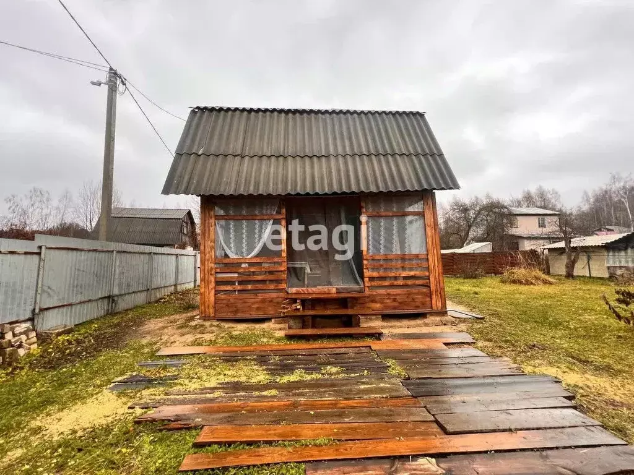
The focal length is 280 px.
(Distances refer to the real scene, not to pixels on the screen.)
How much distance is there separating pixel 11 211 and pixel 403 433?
32.4 meters

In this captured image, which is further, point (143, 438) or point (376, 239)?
point (376, 239)

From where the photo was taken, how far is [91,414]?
104 inches

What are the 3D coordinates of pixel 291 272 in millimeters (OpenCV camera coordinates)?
(-601, 838, 6645)

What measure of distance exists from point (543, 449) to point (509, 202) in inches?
1851

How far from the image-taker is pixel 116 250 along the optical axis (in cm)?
746

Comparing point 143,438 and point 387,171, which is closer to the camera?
point 143,438

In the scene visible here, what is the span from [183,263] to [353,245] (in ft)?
28.9

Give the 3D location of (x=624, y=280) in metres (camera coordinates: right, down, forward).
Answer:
(14.04, 1.97, 12.67)

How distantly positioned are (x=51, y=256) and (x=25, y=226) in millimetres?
21890

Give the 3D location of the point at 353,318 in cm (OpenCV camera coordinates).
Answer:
(73, 164, 562)

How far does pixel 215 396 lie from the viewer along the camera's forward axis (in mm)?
2844

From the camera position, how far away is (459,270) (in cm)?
1880

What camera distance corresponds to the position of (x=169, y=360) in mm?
3967

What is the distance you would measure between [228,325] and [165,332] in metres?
1.17

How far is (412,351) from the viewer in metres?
4.16

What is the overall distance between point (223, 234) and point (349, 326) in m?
3.25

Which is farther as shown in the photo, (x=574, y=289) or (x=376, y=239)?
(x=574, y=289)

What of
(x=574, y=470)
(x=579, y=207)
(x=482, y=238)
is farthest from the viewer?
(x=579, y=207)

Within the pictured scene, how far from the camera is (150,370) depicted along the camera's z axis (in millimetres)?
3658

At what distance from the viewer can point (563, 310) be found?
7.18 m

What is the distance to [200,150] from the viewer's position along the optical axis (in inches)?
248

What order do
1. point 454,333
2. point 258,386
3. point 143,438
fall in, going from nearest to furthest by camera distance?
point 143,438 < point 258,386 < point 454,333
